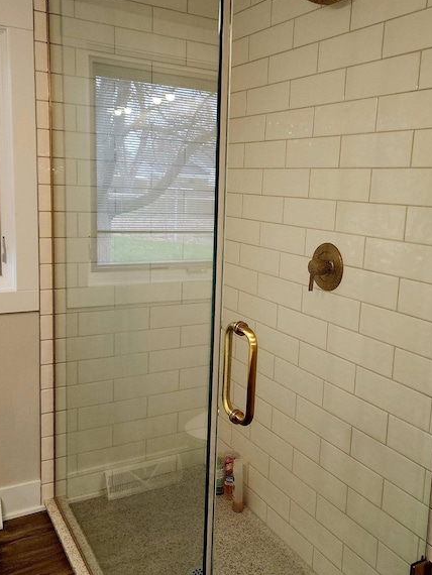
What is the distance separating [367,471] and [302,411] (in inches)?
10.6

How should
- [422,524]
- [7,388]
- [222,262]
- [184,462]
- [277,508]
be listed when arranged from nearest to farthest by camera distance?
[222,262] < [184,462] < [422,524] < [277,508] < [7,388]

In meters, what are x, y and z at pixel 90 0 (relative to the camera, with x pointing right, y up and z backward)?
(-0.42, 0.96, -1.86)

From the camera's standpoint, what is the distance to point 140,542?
5.31ft

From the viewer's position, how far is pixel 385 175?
1.51 meters

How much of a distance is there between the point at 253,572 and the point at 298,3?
176cm

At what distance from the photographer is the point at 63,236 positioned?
231 centimetres

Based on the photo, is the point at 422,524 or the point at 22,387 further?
the point at 22,387

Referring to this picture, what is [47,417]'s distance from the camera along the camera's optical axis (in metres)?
2.55

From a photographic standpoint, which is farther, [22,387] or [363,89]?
[22,387]

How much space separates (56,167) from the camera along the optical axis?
232 cm

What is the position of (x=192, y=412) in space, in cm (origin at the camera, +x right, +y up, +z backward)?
(-5, -29, -128)

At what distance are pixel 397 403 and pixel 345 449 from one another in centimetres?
24

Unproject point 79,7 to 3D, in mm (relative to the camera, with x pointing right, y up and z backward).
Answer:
(-483, 992, -1965)

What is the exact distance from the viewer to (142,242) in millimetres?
1530

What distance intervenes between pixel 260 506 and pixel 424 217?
3.76 ft

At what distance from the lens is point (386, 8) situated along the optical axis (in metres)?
1.44

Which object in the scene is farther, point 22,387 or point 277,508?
point 22,387

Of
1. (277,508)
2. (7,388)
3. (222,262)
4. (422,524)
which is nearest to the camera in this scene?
(222,262)

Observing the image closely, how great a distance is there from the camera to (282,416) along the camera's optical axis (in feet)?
5.99

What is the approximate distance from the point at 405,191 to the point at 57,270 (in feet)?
4.99

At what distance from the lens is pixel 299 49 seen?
156 centimetres

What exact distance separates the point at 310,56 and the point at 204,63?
0.54 metres
